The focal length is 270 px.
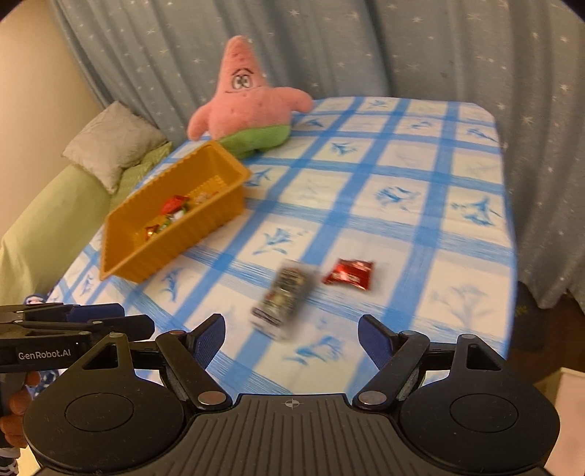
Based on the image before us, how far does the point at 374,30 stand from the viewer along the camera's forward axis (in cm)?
46.4

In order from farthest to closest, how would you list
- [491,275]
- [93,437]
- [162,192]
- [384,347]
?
1. [162,192]
2. [491,275]
3. [384,347]
4. [93,437]

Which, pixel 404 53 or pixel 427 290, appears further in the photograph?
pixel 404 53

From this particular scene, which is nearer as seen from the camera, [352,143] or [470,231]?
[470,231]

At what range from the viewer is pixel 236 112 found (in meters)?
0.441

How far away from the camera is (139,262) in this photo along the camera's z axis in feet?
1.176

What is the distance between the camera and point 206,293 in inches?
13.27

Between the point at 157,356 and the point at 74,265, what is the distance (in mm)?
668

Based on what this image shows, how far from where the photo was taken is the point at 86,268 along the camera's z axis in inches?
19.23

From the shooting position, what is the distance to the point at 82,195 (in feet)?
3.516

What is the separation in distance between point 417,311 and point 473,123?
41.9cm

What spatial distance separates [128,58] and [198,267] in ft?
4.036

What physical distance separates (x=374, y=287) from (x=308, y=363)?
0.101 metres

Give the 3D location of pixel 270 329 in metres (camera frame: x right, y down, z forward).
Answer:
(-0.021, 0.073, 0.257)

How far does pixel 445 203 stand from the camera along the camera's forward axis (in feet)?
0.997

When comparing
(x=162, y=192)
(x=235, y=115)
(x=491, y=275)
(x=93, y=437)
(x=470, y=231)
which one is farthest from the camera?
(x=162, y=192)

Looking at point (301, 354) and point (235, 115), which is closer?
point (301, 354)

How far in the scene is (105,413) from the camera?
0.140ft

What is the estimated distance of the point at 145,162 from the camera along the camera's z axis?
1.112 metres

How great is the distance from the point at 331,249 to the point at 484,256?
178 mm

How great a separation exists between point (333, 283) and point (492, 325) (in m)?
0.171

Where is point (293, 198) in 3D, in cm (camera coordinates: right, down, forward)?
(0.2, -8.2, 40.1)

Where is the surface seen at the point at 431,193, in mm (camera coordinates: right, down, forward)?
(183, -79, 322)
